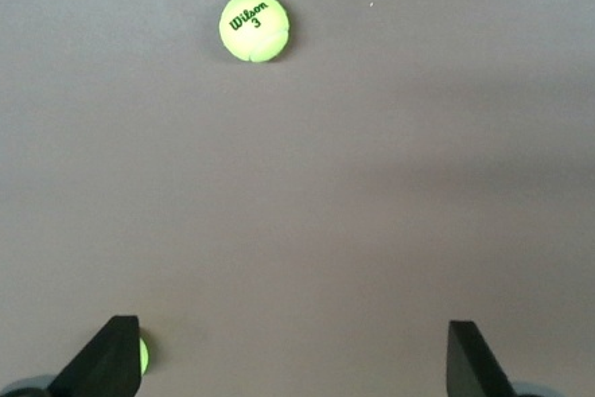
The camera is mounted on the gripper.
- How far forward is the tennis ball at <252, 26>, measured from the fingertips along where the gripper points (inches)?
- 13.6 inches
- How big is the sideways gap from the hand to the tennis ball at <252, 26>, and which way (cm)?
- left by 6.1 centimetres
